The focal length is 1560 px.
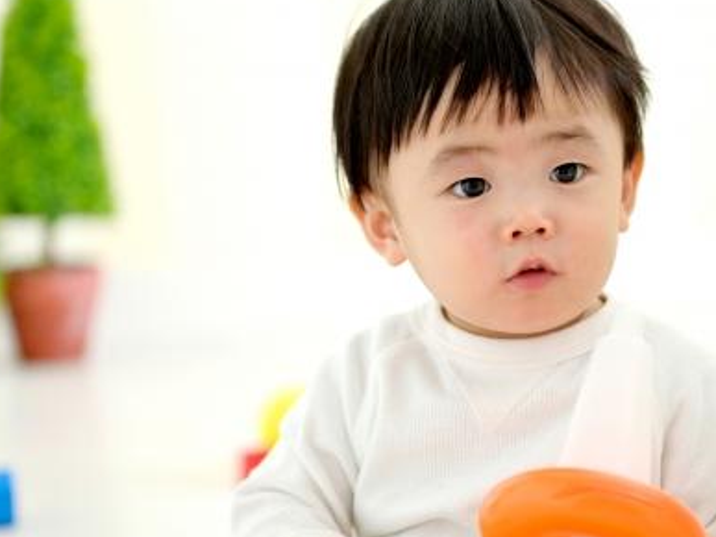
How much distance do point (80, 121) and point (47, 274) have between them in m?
0.39

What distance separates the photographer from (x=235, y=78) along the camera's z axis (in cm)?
430

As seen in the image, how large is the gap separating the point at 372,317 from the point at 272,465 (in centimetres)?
320

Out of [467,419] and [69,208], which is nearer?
[467,419]

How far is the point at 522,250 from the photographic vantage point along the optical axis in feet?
3.49

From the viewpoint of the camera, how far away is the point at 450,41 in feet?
3.57

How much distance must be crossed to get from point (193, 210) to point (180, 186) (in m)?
0.07

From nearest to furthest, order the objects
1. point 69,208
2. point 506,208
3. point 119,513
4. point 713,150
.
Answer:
point 506,208
point 119,513
point 69,208
point 713,150

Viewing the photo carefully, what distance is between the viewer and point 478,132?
1073 mm

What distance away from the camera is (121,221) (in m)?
4.27

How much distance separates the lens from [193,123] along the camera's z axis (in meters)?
4.28

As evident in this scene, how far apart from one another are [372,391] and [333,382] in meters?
0.05

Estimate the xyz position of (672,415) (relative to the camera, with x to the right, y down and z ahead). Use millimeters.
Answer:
(220, 103, 1081)

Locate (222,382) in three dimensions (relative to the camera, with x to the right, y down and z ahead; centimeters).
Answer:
(-30, 25, 344)

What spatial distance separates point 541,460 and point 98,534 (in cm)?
111

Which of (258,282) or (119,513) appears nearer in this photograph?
(119,513)

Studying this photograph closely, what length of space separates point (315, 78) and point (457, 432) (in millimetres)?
3322

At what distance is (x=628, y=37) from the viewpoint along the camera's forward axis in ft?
3.73

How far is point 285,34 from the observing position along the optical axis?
14.2 ft

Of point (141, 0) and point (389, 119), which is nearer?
point (389, 119)

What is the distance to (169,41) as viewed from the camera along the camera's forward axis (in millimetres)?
4233

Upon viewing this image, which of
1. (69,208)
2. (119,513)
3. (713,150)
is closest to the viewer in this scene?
(119,513)

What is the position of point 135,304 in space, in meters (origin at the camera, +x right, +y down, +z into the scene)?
(-0.61, 0.10, 4.26)
